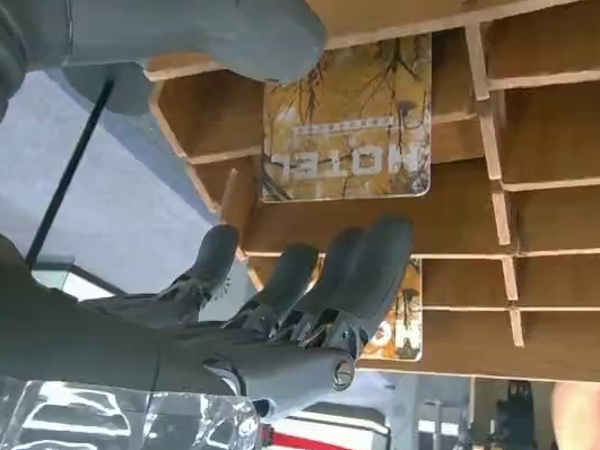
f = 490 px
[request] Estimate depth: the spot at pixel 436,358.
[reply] 19.8cm.
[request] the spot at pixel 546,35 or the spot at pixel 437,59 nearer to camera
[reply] The spot at pixel 546,35.
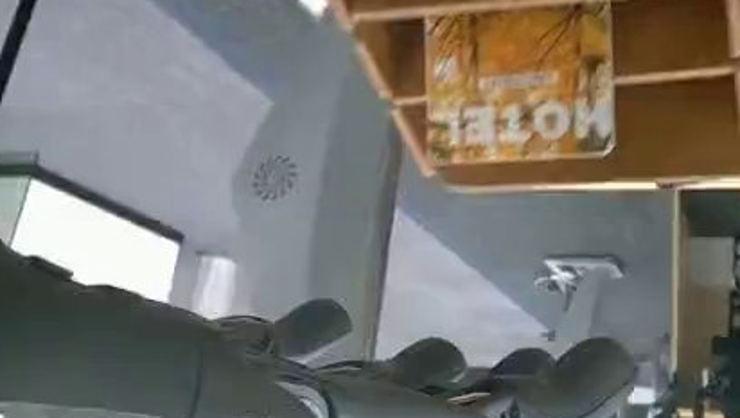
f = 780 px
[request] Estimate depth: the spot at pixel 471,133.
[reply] 22.2cm.
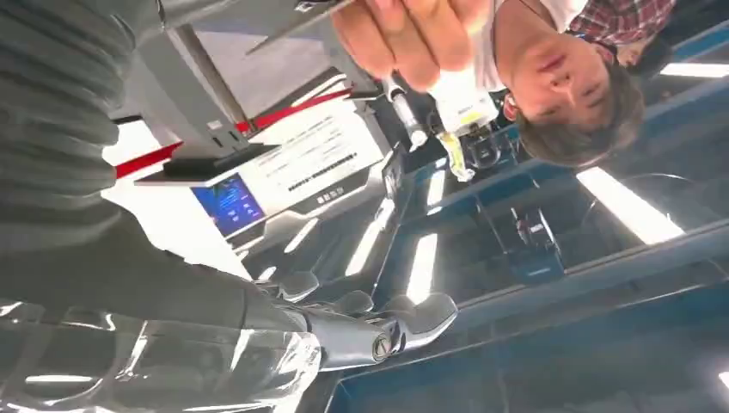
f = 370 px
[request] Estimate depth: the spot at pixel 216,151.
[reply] 139.7cm.
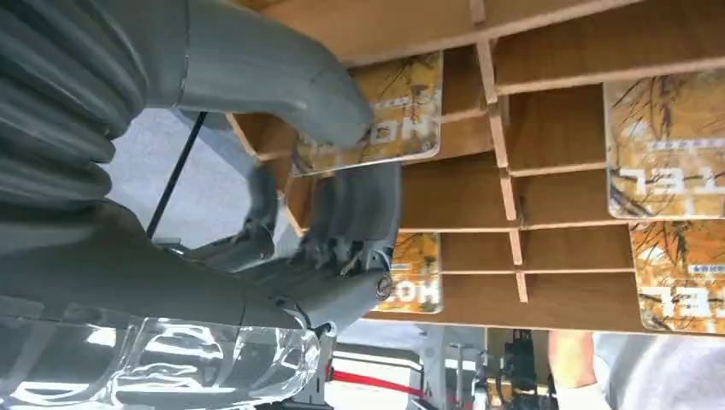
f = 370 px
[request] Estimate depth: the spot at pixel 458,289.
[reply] 19.5cm.
